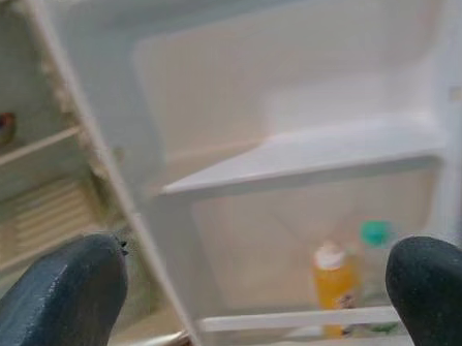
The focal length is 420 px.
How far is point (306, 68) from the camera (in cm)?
43.6
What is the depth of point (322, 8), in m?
0.40
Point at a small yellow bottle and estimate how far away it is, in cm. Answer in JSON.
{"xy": [334, 269], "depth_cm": 53.9}
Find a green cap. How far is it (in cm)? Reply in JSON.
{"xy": [375, 231], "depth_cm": 51.2}
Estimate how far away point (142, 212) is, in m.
0.49
